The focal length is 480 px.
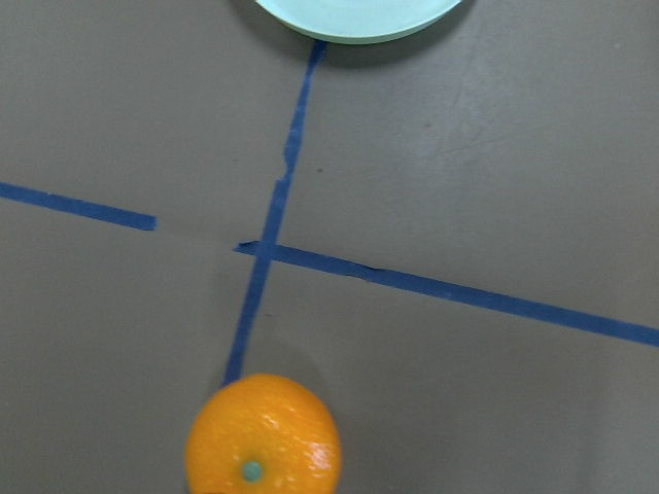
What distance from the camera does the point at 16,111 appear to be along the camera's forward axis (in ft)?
1.05

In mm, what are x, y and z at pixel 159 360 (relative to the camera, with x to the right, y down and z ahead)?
(-101, 68, 281)

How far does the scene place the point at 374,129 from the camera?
0.30 metres

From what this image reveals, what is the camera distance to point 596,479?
0.837ft

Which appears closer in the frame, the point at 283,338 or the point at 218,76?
the point at 283,338

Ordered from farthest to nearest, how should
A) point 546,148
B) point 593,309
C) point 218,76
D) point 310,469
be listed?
1. point 218,76
2. point 546,148
3. point 593,309
4. point 310,469

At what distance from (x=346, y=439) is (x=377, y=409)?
0.02m

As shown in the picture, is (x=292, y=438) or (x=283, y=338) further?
(x=283, y=338)

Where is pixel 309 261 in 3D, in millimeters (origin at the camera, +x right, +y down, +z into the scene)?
(-13, 10, 287)

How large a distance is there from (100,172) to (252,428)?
19.4 centimetres

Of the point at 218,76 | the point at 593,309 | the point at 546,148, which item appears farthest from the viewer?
the point at 218,76

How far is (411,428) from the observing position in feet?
0.87

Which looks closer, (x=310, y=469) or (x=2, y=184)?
(x=310, y=469)

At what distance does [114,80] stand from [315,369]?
23.2cm

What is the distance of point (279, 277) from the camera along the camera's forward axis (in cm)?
28.6

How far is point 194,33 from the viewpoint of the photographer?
0.32 m

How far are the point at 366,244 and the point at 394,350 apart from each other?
0.211 ft

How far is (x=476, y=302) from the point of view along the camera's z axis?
277 millimetres

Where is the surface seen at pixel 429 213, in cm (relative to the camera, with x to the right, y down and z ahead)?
(6.0, -1.9, 28.9)

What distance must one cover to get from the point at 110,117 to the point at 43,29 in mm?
89

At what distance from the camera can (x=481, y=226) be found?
285mm

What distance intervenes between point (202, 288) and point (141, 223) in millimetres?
58

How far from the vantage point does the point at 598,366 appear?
266 mm
